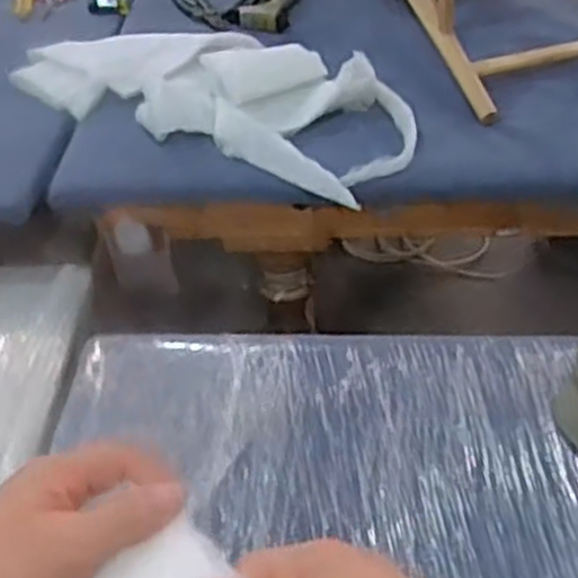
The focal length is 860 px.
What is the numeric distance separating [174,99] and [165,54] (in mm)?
173

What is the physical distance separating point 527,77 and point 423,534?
81.0 centimetres

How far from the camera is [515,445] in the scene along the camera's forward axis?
105.2 cm

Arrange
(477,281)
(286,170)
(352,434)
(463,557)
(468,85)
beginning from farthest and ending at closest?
(477,281) → (468,85) → (286,170) → (352,434) → (463,557)

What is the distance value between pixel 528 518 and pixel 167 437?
1.431 feet

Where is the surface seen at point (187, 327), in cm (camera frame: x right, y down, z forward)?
(-24.5, 9.1, 210.2)

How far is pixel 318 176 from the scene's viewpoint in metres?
1.25

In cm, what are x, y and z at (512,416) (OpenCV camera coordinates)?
(28.0, 15.8, 108.7)

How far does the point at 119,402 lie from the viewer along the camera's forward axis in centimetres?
112.9

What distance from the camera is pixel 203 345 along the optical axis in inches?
46.55

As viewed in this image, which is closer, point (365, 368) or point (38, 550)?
point (38, 550)

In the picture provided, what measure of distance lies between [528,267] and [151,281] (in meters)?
1.12

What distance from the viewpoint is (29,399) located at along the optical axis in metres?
1.15

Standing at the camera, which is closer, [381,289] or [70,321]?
[70,321]

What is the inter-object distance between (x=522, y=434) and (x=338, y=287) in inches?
48.57

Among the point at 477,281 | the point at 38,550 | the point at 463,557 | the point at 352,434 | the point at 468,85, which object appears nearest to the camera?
the point at 38,550

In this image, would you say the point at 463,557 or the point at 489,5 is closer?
the point at 463,557

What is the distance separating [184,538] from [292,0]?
143.3 cm

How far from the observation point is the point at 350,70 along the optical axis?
1.39 meters

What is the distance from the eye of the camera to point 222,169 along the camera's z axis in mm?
1326

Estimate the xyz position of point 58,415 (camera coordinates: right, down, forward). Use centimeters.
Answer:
(-29.7, 16.1, 112.9)

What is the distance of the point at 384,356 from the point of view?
3.822ft

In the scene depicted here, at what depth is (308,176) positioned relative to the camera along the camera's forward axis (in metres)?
1.26
